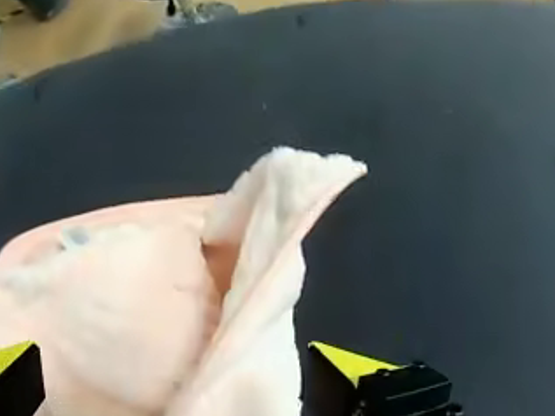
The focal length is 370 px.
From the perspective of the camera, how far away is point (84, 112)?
0.957 feet

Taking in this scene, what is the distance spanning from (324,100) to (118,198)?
176mm

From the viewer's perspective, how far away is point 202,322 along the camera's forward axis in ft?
0.635

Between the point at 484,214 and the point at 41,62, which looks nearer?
the point at 484,214

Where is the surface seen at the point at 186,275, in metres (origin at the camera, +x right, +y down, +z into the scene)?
(-0.051, 0.038, 0.202)

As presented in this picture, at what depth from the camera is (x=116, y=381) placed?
180 millimetres

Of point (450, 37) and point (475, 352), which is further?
point (450, 37)

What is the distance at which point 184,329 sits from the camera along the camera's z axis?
0.626 ft

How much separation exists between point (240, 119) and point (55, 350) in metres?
0.211

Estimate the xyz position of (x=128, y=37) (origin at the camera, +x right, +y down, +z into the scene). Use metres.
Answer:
(-0.587, -0.737, 1.353)

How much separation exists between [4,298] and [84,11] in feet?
5.847

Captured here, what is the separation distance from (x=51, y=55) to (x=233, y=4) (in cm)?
87.2

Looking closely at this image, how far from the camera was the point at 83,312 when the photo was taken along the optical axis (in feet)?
0.633

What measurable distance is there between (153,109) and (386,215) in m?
0.200

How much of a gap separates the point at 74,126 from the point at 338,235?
241 millimetres

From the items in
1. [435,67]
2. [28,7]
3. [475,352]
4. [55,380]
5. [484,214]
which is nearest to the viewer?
[55,380]

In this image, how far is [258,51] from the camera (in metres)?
0.298

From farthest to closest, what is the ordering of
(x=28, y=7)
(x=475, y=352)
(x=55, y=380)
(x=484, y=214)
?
(x=28, y=7)
(x=484, y=214)
(x=475, y=352)
(x=55, y=380)

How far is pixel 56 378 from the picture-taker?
180 mm

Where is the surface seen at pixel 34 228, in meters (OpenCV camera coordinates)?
(-0.200, 0.016, 0.258)

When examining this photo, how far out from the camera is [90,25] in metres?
1.410

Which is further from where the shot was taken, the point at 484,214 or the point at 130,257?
the point at 484,214

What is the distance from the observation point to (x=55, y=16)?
57.90 inches
